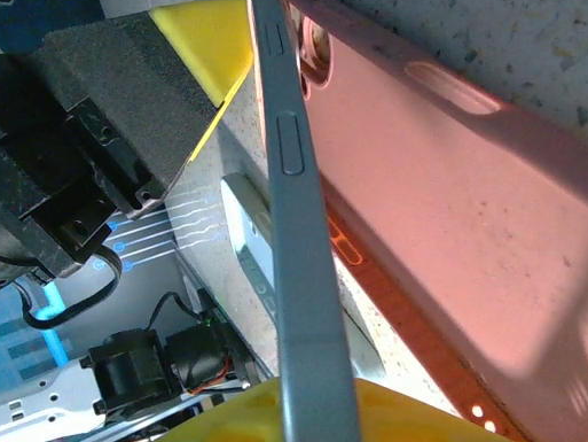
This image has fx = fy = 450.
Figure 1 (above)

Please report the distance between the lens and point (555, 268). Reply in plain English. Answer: Maybe 7.3cm.
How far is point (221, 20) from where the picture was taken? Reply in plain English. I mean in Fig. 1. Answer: Around 15.2cm.
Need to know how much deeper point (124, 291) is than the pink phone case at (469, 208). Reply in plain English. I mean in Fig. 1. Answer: About 70.0cm.
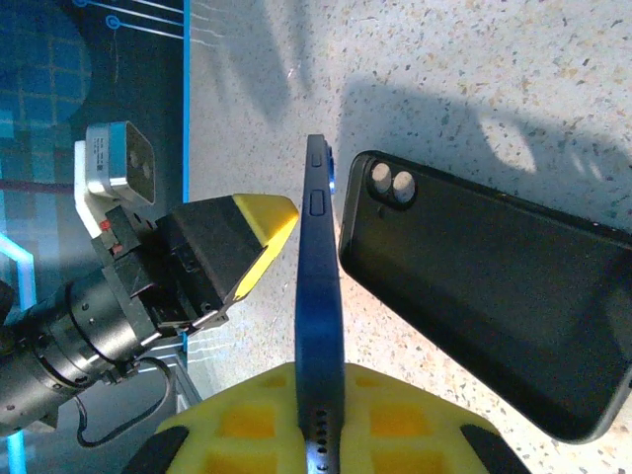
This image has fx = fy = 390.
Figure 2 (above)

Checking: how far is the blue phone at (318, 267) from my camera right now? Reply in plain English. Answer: 7.5cm from the camera.
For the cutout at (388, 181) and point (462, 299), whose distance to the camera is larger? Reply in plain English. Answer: The farther one is the cutout at (388, 181).
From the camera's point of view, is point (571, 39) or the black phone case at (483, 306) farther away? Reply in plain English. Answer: The farther one is the black phone case at (483, 306).
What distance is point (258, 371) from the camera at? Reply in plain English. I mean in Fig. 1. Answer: I'd estimate 44.1cm.
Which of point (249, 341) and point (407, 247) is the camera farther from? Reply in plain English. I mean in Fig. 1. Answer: The farther one is point (249, 341).
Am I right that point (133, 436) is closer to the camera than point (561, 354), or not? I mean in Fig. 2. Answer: no
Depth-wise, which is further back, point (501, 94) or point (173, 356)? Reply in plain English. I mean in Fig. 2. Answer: Looks like point (173, 356).
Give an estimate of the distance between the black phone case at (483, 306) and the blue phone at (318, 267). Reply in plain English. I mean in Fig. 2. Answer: Roughly 11.1cm in a straight line.
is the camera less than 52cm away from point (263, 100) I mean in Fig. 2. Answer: yes
